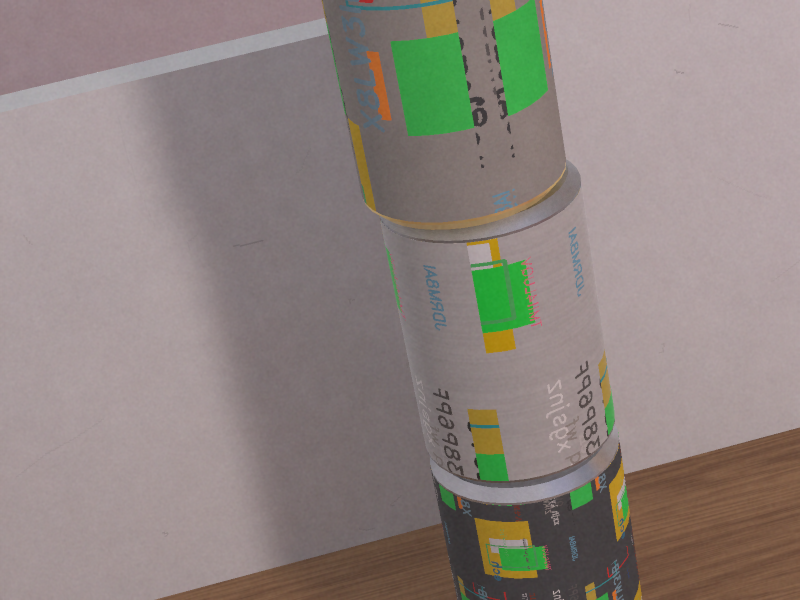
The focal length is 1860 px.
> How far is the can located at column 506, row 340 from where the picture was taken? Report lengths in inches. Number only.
25.9
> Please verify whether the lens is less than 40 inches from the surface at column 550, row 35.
yes
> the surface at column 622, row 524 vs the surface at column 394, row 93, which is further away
surface at column 622, row 524
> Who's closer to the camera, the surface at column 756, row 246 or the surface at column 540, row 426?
surface at column 540, row 426
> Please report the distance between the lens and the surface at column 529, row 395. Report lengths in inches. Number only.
26.4
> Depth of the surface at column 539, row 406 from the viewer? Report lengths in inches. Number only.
26.5
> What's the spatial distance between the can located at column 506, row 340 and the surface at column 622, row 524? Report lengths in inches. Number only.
4.2
